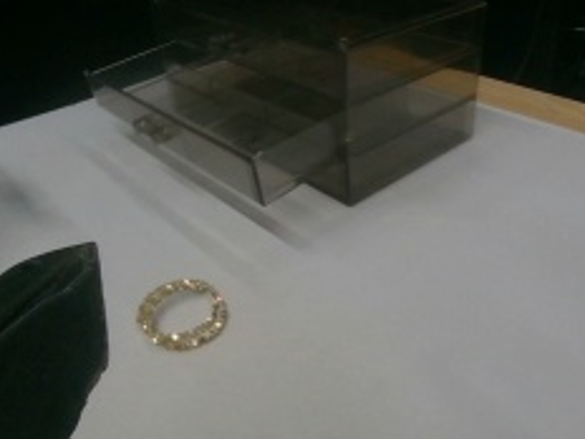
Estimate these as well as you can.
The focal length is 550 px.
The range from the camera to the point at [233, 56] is 39.1 centimeters.
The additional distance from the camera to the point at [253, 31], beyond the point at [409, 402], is 13.0 centimeters.
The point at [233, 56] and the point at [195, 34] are 5.3 centimeters apart.
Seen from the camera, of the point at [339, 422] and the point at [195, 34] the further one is the point at [195, 34].
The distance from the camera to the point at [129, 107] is 40.2 centimeters.
